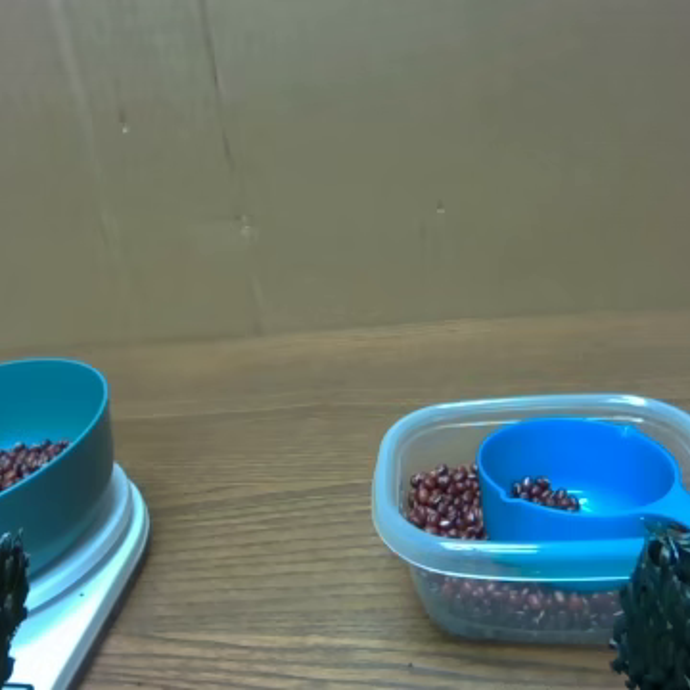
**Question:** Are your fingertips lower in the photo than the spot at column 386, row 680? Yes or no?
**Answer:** no

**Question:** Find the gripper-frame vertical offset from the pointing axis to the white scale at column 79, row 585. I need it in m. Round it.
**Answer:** down 0.18 metres

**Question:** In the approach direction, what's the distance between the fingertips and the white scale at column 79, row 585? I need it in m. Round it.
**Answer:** 0.17 metres

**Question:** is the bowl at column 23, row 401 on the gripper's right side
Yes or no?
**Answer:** no

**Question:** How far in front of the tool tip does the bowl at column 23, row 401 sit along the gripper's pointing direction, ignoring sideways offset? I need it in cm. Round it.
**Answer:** 28 centimetres

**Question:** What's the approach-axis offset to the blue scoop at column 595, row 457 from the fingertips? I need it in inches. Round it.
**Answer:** 8 inches

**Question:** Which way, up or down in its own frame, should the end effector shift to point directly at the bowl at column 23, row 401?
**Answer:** down

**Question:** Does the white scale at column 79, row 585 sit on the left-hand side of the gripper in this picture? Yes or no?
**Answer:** yes

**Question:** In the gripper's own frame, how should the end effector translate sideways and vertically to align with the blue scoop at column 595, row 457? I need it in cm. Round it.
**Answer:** right 13 centimetres, down 12 centimetres

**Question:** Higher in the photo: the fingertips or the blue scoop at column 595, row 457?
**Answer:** the blue scoop at column 595, row 457

